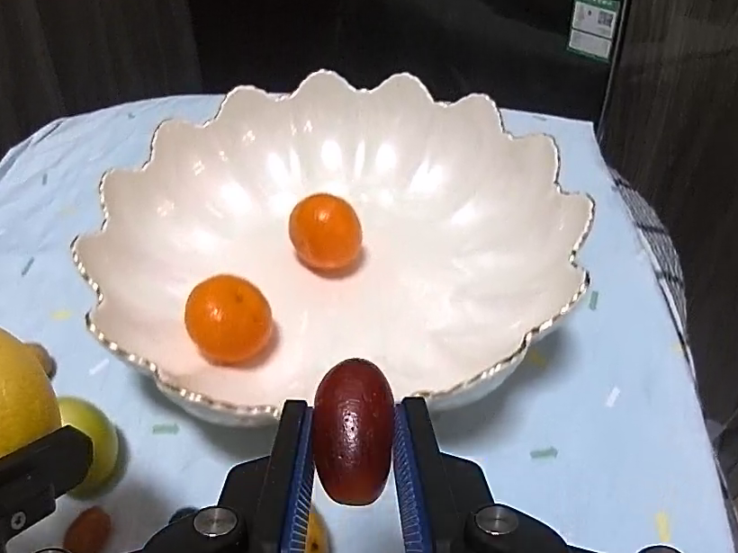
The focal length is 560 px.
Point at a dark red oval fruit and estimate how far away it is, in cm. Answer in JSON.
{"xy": [353, 431], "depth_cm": 11.3}
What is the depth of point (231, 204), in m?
0.373
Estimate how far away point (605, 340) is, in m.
0.289
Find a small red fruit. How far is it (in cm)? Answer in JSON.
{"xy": [87, 532], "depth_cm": 21.3}
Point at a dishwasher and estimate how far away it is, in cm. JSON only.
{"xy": [397, 9], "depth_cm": 55.6}
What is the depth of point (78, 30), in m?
0.625
